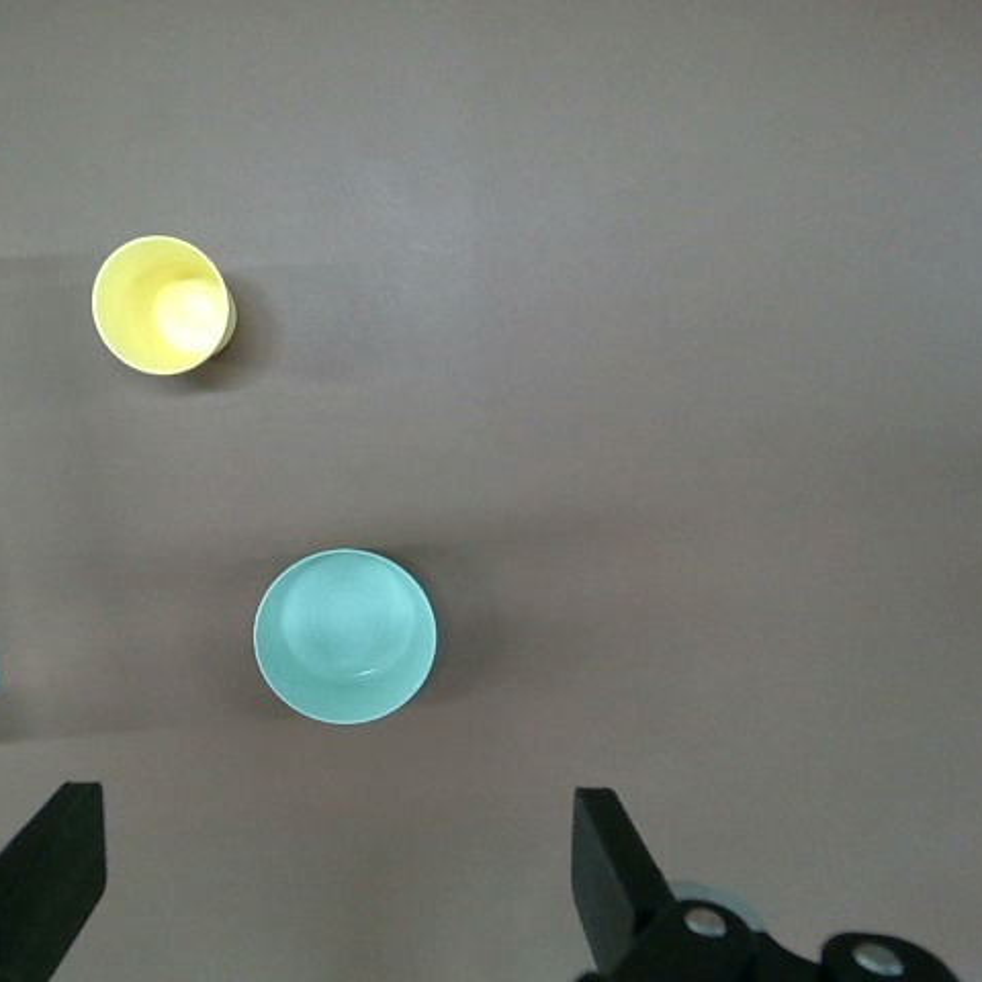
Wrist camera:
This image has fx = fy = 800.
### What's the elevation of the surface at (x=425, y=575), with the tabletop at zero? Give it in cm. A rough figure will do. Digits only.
0

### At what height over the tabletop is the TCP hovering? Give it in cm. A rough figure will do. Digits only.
39

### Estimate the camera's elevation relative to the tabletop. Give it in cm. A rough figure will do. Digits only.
54

